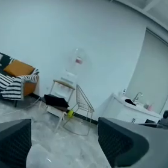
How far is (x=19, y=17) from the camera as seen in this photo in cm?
148.7

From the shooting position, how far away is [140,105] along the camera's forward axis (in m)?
1.94

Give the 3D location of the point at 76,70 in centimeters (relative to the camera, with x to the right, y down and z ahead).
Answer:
(-14.0, -25.2, 164.7)

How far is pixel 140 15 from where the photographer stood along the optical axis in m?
1.67

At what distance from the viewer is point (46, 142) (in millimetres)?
1018

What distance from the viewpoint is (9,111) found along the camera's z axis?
112.5 centimetres

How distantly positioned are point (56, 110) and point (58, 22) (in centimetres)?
180.6

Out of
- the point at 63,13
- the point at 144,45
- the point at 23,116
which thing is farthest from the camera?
the point at 144,45

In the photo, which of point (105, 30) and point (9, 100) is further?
point (105, 30)

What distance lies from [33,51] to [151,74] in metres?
2.77

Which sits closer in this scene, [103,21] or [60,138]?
[60,138]

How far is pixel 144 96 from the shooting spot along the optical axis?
81.55 inches

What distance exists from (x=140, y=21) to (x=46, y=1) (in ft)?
7.32

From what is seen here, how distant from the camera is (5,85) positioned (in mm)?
1111

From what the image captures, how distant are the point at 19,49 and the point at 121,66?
229.5 centimetres

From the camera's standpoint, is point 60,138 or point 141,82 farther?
point 141,82

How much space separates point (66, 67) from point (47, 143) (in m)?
1.25

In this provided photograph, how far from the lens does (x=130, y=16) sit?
1.66 meters

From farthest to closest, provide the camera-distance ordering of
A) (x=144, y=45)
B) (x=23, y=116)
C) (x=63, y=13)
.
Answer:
1. (x=144, y=45)
2. (x=63, y=13)
3. (x=23, y=116)

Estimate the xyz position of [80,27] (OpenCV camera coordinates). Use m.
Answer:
(-0.043, -1.152, 1.653)

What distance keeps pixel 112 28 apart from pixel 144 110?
67.30 inches

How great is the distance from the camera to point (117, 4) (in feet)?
5.21

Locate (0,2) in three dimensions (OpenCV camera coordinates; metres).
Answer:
(-2.255, -2.260, 1.284)
